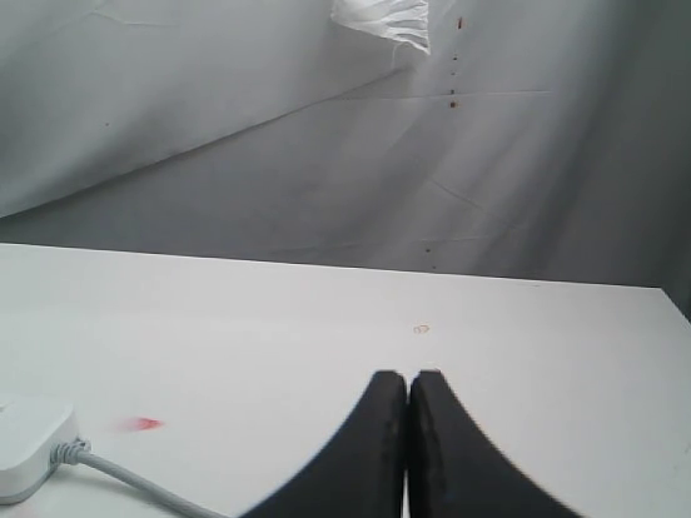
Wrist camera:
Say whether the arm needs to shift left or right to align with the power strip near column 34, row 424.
Left.

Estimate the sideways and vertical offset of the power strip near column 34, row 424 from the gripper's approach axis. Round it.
The gripper should go 23 cm to the left and 15 cm down.

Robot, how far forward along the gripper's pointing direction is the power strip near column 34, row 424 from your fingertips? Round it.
24 cm in the pointing direction.

